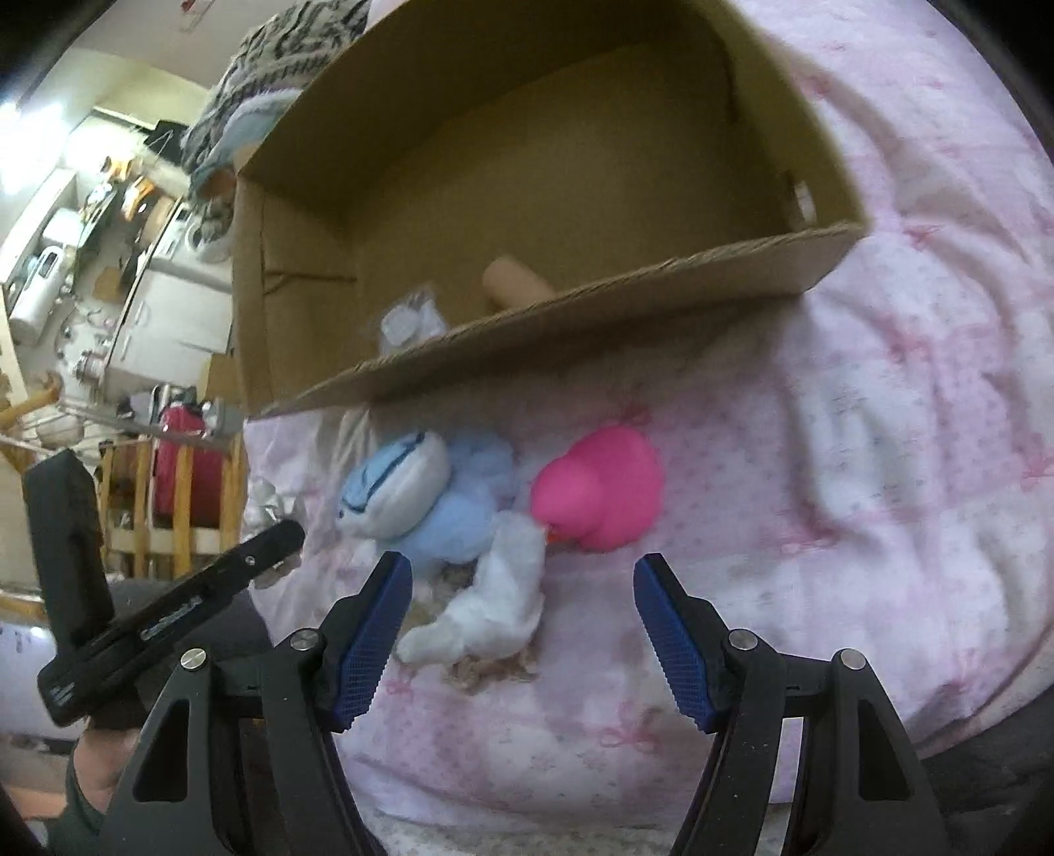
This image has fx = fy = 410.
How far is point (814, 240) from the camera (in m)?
0.063
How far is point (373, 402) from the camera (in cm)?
26.0
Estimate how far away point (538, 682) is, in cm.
15.3
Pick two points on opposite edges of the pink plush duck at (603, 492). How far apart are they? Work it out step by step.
Real span ≈ 4.9 cm
Edges: (549, 534), (657, 453)
Apparent span = √((657 − 549)² + (534 − 453)²) = 135 px
